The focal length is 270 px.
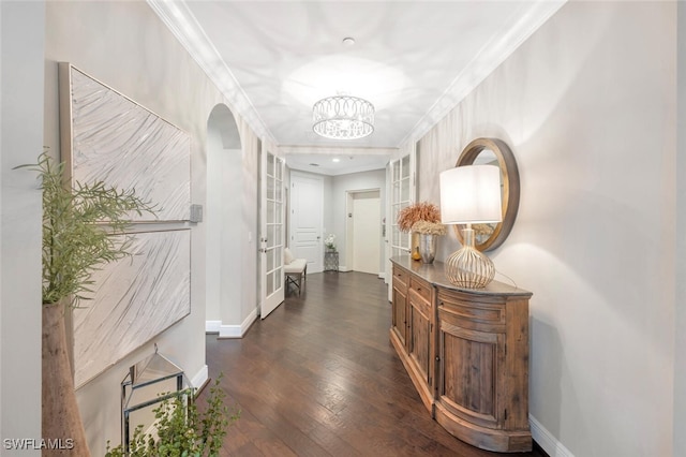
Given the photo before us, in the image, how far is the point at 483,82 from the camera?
7.16 ft

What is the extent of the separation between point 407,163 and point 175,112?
3.04 m

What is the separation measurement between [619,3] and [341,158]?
4.19 metres

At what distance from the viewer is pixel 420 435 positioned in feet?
5.42

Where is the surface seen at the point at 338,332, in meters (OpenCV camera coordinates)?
(-0.06, 1.21, 3.15)

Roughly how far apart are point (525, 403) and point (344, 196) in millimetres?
5819

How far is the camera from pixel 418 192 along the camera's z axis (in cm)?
365

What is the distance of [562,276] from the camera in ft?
4.81

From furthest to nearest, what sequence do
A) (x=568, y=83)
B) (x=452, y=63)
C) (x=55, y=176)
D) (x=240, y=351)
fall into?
1. (x=240, y=351)
2. (x=452, y=63)
3. (x=568, y=83)
4. (x=55, y=176)

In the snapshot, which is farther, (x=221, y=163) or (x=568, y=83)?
(x=221, y=163)

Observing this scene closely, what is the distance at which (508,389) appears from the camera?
5.03 feet

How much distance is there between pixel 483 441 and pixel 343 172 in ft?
19.4

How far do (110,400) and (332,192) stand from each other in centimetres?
624

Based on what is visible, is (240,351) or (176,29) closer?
(176,29)

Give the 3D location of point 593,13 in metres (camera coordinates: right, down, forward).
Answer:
(1.22, -1.05, 1.31)

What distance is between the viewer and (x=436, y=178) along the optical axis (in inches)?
122

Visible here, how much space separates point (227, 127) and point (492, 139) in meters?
2.49

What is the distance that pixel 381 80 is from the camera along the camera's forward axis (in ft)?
7.97

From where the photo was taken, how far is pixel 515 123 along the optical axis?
1831 millimetres

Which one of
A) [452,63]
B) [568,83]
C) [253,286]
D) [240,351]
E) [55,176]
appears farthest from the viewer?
[253,286]

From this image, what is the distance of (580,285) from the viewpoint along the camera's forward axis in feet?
4.47

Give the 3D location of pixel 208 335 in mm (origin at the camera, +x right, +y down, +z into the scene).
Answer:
(-1540, 1221, 3076)

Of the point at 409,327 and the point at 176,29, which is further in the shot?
the point at 409,327
